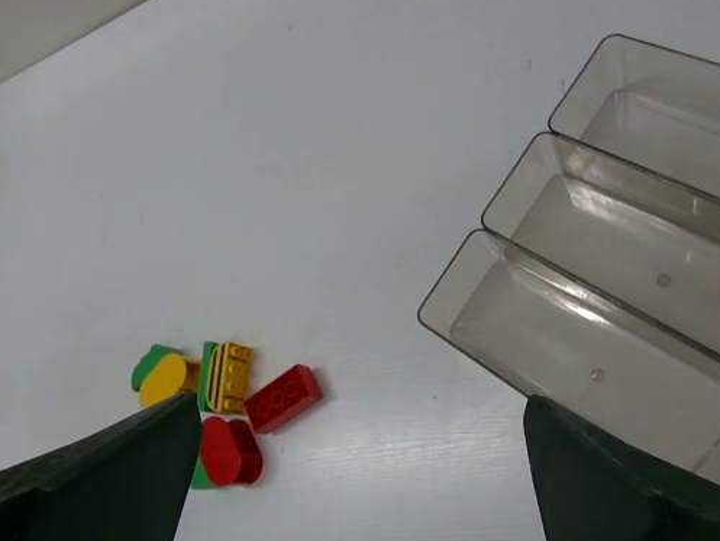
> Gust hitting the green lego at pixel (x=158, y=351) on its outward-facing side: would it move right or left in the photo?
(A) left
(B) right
(B) right
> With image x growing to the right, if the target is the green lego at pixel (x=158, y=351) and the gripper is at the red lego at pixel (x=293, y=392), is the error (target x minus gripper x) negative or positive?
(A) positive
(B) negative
(B) negative
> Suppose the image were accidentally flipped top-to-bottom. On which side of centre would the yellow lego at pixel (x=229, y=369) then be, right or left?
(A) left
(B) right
(A) left
